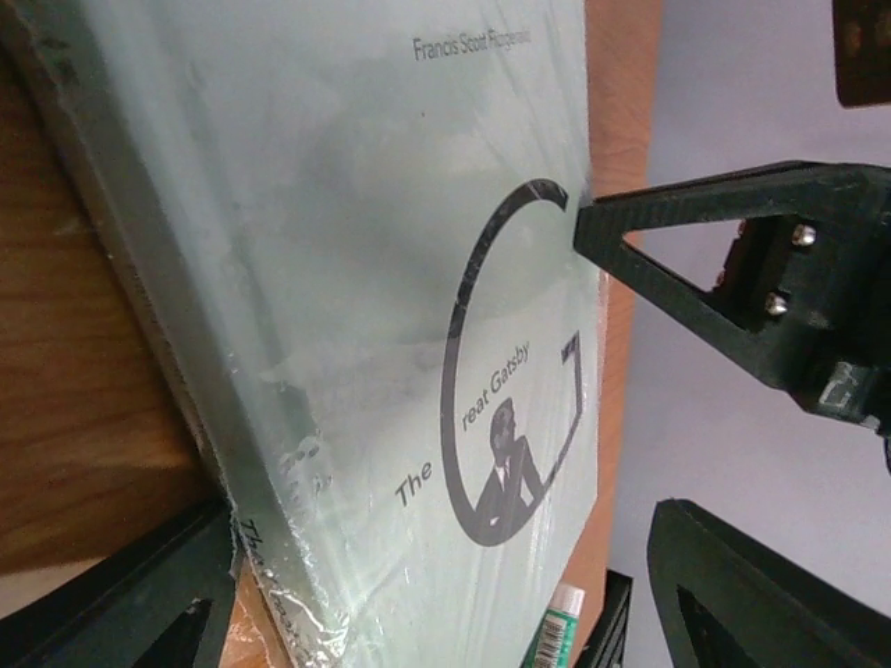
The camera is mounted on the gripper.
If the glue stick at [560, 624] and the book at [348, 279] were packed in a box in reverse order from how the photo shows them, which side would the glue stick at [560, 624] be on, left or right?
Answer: left
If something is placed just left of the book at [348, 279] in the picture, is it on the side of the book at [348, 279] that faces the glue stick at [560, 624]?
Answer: no
